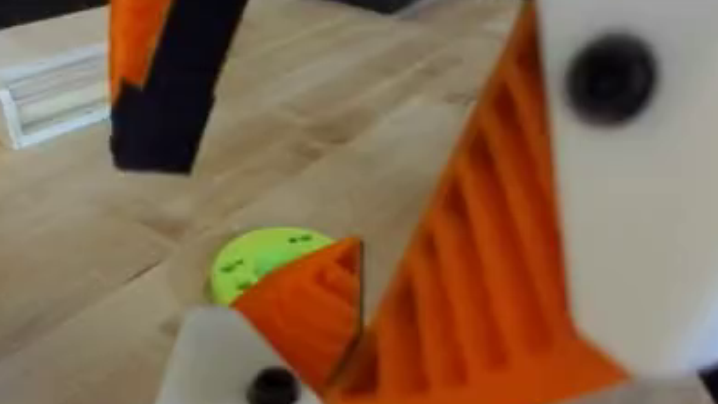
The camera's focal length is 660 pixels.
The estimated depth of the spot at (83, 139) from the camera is 0.57 metres.
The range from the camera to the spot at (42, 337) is 0.38 metres.
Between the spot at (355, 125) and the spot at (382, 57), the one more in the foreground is the spot at (355, 125).
